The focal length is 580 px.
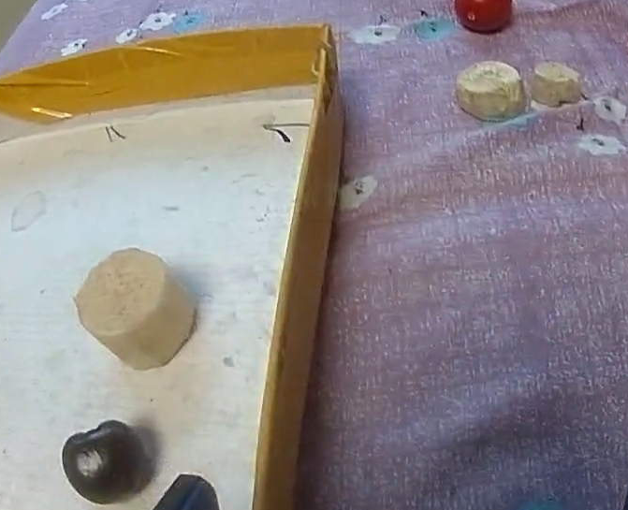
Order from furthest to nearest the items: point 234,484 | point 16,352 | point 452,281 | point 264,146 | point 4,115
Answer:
point 4,115
point 264,146
point 16,352
point 452,281
point 234,484

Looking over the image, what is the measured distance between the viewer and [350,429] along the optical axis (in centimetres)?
17.3

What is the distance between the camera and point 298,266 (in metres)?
0.172

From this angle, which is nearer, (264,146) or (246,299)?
(246,299)

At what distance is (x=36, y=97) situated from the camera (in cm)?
28.4

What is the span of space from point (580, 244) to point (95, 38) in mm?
349

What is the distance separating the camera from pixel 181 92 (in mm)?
276

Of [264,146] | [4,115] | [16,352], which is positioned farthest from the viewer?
[4,115]

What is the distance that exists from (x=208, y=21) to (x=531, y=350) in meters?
0.288

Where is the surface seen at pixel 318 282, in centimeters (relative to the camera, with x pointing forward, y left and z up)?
(19.1, -0.2, -0.9)

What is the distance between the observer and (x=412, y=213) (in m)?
0.216

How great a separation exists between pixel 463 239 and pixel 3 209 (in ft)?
0.757

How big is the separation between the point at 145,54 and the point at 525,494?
0.249m

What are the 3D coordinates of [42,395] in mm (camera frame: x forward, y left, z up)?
(202, 108, -50)

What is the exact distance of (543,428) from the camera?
15.8 cm

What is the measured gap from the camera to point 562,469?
15.0 cm

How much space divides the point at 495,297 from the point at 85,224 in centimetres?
18.1

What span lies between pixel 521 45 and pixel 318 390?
202 millimetres

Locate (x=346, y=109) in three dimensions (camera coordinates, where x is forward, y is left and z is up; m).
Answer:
(0.263, -0.014, 0.068)

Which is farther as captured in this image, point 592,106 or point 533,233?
point 592,106

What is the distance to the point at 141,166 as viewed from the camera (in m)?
0.265

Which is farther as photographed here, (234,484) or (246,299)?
(246,299)

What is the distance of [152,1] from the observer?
0.385 m
